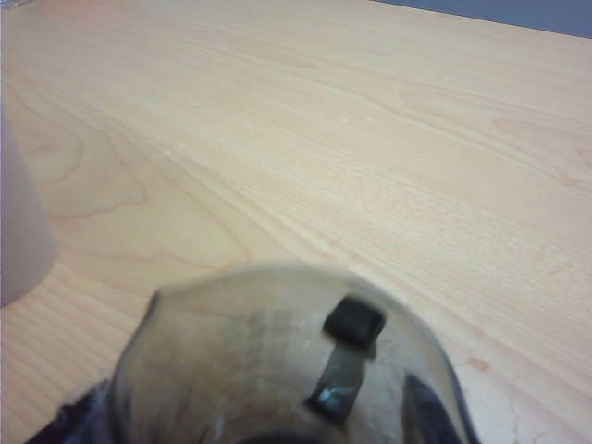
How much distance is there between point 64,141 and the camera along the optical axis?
0.870 feet

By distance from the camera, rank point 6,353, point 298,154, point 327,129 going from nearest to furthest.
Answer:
1. point 6,353
2. point 298,154
3. point 327,129

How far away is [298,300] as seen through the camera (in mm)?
166

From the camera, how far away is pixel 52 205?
0.710ft

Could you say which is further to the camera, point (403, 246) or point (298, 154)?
point (298, 154)

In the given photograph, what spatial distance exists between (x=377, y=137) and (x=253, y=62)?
0.507ft

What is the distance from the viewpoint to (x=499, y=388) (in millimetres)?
136

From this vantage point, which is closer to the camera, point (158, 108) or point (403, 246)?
point (403, 246)

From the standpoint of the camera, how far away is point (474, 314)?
158mm

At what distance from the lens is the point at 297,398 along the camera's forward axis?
0.451 ft

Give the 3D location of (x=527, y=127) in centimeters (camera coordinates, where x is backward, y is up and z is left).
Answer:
(-25.8, 5.7, -13.8)

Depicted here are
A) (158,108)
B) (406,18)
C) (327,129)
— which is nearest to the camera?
(327,129)

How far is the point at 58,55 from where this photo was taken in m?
0.384

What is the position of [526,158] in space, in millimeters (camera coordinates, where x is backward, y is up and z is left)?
(-233, 34, -124)

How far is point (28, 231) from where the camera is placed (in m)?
0.167

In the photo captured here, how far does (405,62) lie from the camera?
0.343 m

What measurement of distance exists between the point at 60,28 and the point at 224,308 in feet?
1.413

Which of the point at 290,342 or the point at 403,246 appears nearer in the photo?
the point at 290,342

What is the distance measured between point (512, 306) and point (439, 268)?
30 mm

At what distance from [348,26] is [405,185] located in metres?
0.261

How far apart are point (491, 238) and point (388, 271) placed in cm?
5.2

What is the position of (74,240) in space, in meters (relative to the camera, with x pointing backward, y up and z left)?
(-0.196, -0.009, 0.105)

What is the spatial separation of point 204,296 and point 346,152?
0.123 metres
